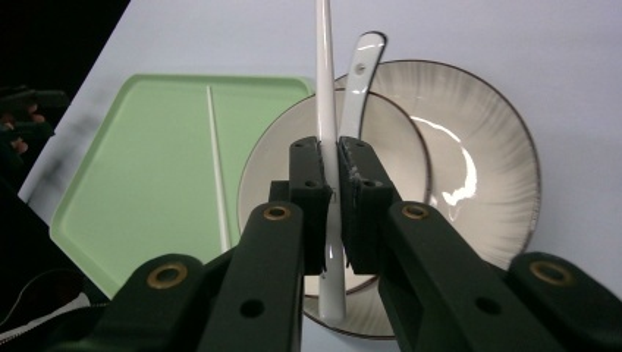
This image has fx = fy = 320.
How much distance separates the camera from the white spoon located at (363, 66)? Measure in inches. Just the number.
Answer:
6.7
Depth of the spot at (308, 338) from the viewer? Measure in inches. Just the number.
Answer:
8.5
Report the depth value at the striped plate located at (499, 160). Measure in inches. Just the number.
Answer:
7.3
